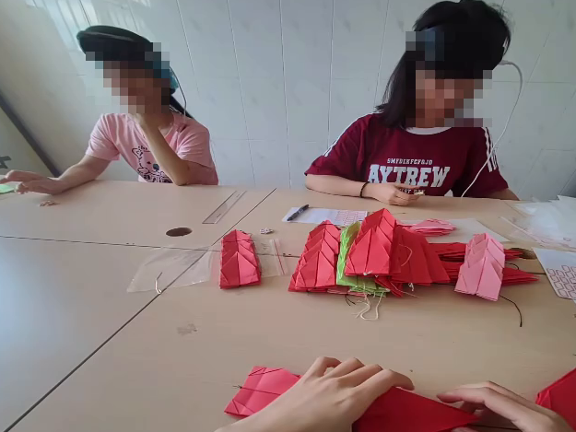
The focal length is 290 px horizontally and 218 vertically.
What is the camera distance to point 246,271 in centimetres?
46.2

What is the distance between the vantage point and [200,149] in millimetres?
1105

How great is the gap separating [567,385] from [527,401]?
0.099m

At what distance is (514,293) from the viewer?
389 mm

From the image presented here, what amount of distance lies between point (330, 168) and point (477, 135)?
17.39 inches

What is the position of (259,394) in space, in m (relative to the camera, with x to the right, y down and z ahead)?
(-0.029, 0.219, 0.237)

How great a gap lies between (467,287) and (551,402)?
200 millimetres

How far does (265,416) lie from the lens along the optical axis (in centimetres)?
18.7

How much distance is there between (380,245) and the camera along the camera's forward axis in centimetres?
40.8

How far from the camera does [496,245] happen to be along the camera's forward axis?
0.471m

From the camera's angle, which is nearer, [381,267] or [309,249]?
[381,267]

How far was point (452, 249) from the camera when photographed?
494 millimetres

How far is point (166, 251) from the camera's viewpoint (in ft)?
1.890

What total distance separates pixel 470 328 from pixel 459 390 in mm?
158

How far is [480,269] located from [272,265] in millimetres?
341

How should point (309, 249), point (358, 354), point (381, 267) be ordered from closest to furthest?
point (358, 354) → point (381, 267) → point (309, 249)

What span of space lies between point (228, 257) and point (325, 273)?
0.601 feet

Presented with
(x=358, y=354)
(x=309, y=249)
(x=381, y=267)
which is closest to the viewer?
(x=358, y=354)

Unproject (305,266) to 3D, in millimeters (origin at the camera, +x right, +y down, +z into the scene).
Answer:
(28, 105, 443)

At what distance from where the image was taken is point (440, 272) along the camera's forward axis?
0.407m

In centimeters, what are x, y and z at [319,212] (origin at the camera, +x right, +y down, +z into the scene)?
(8.3, -0.8, 77.1)

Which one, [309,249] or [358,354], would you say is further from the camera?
[309,249]
